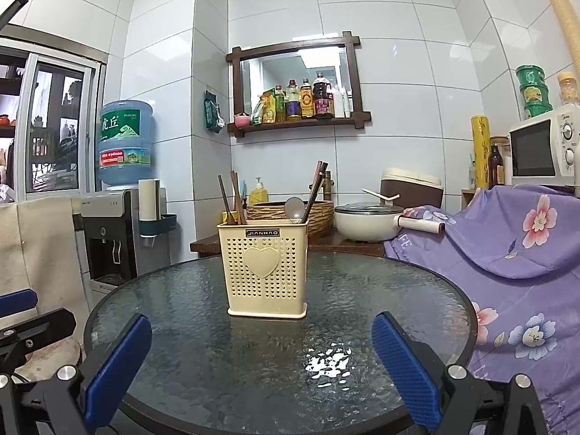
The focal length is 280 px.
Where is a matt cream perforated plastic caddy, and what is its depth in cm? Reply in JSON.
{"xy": [264, 255], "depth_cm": 42.6}
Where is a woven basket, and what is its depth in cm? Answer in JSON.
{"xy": [323, 209], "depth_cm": 108.8}
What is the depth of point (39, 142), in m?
0.95
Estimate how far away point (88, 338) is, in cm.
35.8
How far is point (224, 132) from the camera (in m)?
1.45
